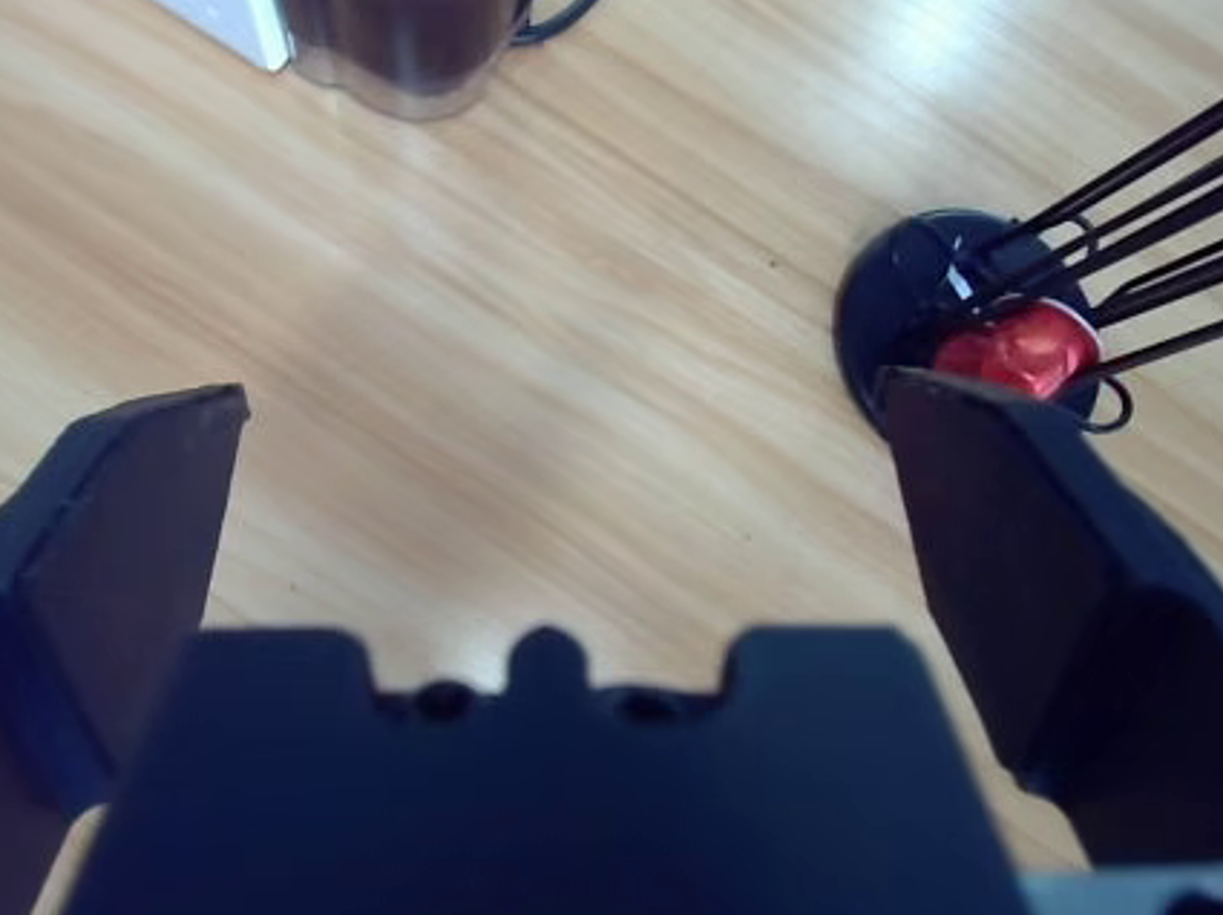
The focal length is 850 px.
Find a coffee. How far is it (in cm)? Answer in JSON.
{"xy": [415, 50], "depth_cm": 28.7}
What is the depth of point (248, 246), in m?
0.310
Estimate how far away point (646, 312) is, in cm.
33.0
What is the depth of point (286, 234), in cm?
31.3
